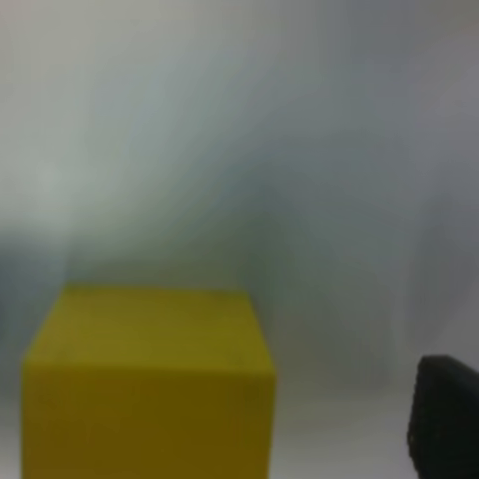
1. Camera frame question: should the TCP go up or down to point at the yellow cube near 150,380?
Up
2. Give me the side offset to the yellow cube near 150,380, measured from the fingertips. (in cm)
0.5 centimetres to the left
